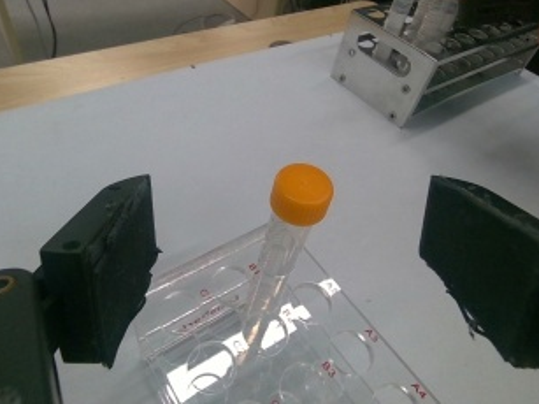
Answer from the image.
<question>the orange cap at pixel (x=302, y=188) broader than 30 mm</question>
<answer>no</answer>
